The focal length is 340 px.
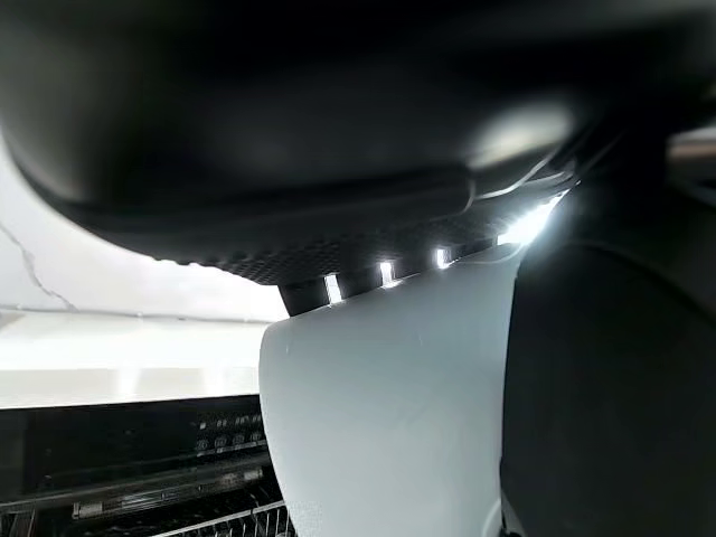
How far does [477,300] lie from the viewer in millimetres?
83

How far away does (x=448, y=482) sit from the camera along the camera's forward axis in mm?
75

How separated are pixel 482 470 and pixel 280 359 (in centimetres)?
5.6

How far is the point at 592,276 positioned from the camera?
0.063m

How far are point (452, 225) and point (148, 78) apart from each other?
0.195ft

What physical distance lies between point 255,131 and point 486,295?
0.201ft

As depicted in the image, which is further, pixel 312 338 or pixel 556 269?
pixel 312 338

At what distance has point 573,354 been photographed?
0.210ft

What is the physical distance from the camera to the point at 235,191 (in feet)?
0.193

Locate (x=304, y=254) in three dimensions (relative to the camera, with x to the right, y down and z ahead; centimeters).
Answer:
(-1.6, -0.6, 7.9)

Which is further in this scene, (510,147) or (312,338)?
(312,338)

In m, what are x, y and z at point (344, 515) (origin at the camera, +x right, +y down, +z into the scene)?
(-0.007, 0.057, 0.082)

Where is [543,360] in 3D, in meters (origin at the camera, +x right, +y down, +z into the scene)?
(0.034, 0.016, 0.069)

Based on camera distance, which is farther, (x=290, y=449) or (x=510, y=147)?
(x=290, y=449)

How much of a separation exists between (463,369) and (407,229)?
0.115 feet

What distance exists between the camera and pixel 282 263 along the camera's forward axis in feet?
0.267

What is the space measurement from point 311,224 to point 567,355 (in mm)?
56

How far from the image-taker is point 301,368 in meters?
0.090

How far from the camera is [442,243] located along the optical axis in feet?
0.284

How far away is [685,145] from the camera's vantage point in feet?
0.198

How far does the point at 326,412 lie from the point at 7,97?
3.13 inches
